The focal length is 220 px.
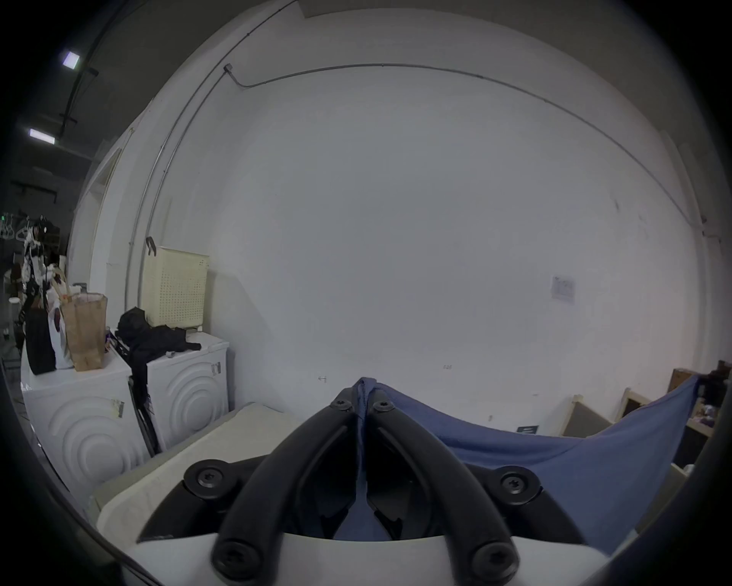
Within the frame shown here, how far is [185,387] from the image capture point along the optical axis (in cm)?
74.9

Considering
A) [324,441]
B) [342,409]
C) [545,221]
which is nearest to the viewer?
[324,441]

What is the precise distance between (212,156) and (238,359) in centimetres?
168.1

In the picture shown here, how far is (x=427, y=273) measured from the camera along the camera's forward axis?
104.2 centimetres

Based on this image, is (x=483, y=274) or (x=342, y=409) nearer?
(x=342, y=409)

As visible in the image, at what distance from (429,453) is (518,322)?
1.199 m

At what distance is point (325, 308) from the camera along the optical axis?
112.0 cm

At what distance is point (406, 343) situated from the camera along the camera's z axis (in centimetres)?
105.3

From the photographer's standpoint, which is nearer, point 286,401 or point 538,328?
point 538,328

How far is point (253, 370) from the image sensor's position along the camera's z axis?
1.189 metres

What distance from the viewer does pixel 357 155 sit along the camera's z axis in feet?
3.640

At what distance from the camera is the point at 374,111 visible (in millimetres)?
1094

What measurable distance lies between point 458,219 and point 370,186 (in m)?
0.505

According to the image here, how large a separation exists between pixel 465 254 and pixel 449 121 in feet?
2.926

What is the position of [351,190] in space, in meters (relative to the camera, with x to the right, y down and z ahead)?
(-0.083, -0.571, 1.110)

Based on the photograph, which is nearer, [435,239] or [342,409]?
[342,409]

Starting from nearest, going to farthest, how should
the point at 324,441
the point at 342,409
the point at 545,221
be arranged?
the point at 324,441 → the point at 342,409 → the point at 545,221

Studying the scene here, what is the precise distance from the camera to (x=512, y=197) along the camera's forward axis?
3.173 ft

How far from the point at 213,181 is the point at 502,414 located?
254.8cm

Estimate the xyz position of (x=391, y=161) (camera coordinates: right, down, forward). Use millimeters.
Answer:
(143, -750, 1078)

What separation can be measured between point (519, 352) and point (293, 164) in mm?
1727

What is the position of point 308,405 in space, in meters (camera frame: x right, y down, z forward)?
(-0.334, 0.644, 1.126)

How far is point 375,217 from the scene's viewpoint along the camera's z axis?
3.567 ft
